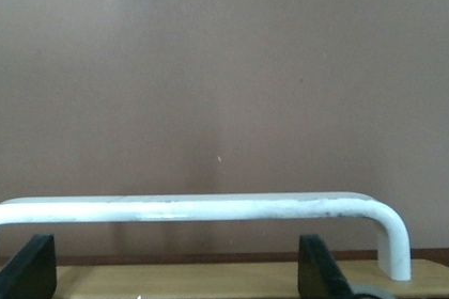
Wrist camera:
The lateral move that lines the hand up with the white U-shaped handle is 2.5 cm right.
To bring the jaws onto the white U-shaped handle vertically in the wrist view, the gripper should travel 2.6 cm up.
